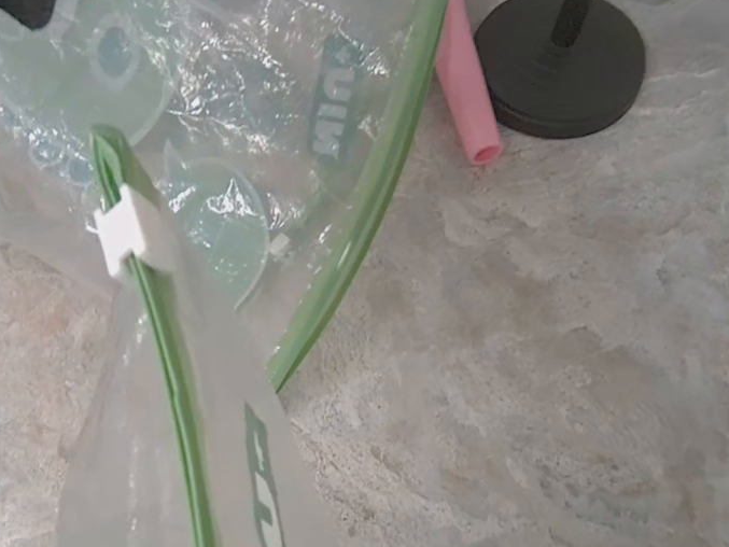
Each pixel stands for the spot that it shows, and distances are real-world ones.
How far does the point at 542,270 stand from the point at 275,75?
0.203m

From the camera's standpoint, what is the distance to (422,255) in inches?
19.59

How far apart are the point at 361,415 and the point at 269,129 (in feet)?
0.560

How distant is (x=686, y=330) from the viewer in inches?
18.97

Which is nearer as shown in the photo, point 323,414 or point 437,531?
point 437,531

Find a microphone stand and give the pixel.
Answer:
(558, 70)

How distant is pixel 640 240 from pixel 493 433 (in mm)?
161

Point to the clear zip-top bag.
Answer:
[151, 495]

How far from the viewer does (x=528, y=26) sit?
22.84 inches

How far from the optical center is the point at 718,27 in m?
0.610

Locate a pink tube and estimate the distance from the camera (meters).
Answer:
[468,81], 0.535 meters

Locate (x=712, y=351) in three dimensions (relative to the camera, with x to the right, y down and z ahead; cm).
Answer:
(20.0, 4.8, 47.5)

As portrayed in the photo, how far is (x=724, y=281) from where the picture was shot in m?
0.500

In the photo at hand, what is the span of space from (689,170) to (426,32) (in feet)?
0.752

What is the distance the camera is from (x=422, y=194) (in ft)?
1.718

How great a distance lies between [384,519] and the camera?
40.6 cm

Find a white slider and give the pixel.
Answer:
(129,232)

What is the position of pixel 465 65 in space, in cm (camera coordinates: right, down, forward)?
(6.2, -12.6, 54.0)

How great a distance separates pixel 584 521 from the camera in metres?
0.416
